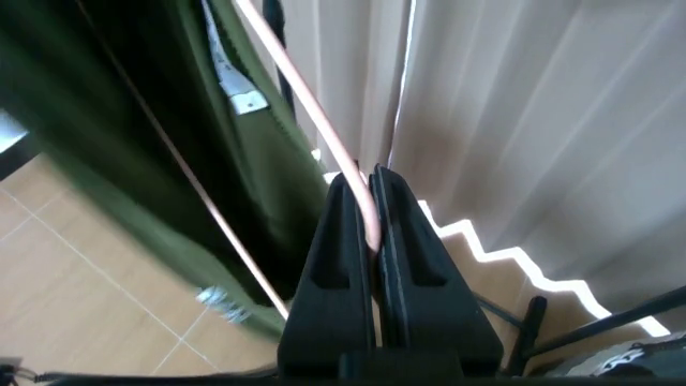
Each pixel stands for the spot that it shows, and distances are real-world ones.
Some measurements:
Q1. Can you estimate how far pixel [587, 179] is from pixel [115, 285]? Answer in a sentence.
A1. My estimate is 1.427m.

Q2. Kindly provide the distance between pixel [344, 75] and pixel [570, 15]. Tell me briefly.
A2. Around 0.481m.

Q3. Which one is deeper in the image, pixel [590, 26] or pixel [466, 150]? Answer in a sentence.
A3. Pixel [466, 150] is more distant.

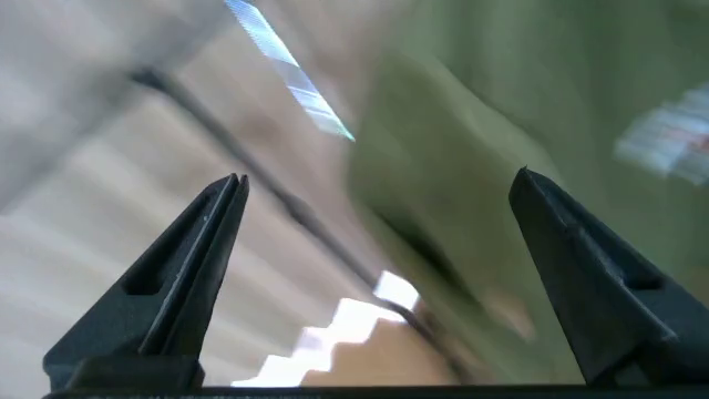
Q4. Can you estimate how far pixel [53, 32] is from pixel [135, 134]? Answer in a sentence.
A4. My estimate is 0.200m.

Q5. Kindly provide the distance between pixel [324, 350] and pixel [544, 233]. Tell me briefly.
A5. Around 1.385m.

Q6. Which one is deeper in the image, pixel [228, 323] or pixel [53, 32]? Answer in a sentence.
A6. Pixel [228, 323] is more distant.

